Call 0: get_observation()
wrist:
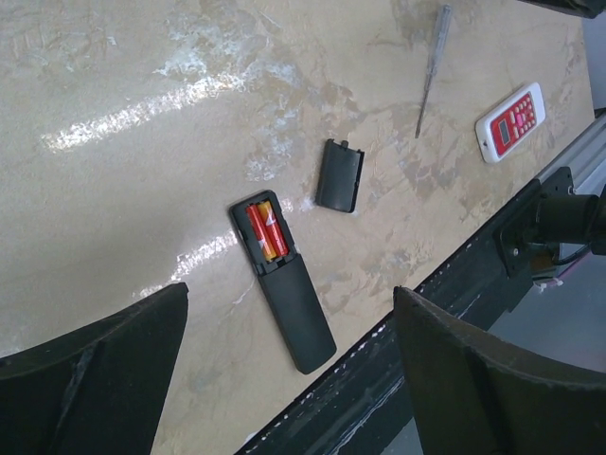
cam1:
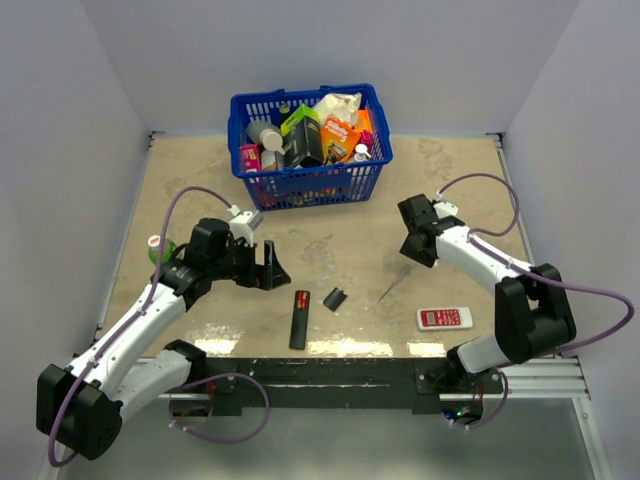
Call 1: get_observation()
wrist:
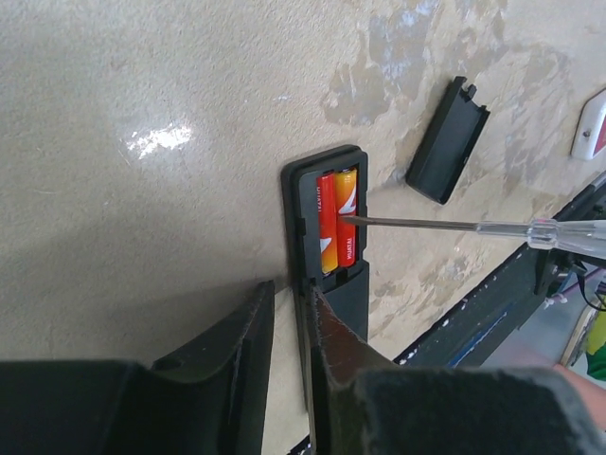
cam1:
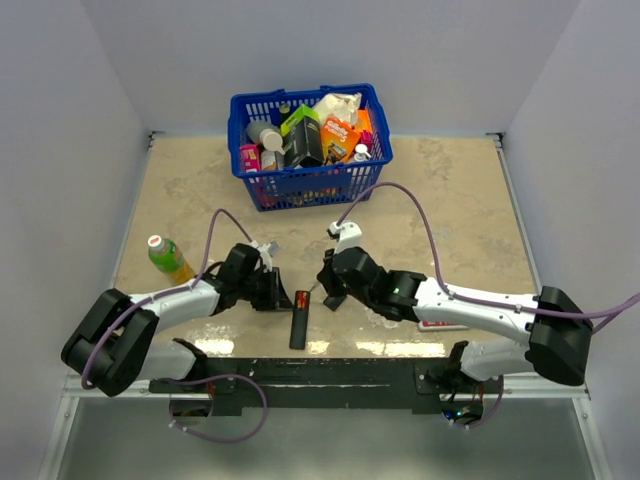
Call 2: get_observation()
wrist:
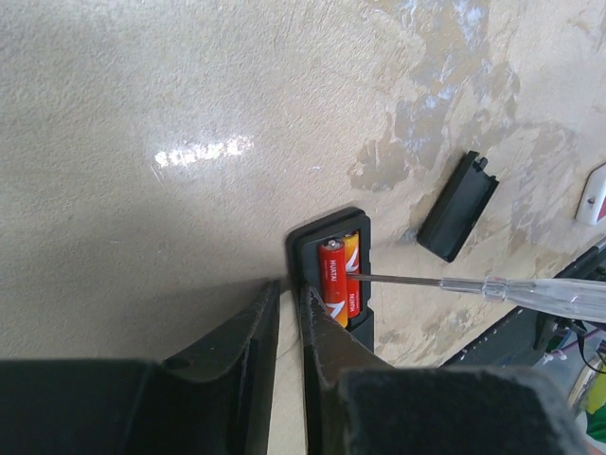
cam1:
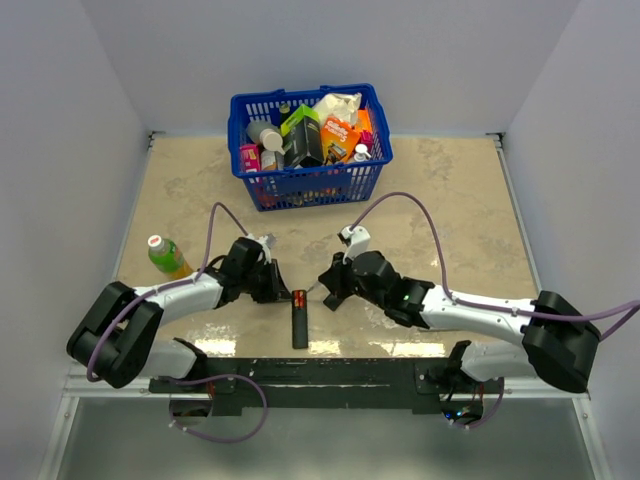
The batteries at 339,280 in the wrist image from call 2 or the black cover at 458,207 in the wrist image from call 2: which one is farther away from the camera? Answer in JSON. {"estimate": "black cover"}
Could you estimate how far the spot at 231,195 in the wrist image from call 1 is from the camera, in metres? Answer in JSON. {"estimate_m": 0.124}
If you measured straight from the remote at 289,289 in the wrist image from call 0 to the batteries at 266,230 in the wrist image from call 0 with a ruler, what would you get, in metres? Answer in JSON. {"estimate_m": 0.050}
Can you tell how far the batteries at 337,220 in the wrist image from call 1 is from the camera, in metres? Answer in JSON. {"estimate_m": 0.147}
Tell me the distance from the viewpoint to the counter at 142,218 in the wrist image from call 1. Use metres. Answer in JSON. {"estimate_m": 0.108}
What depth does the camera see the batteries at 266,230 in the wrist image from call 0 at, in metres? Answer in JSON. {"estimate_m": 0.273}
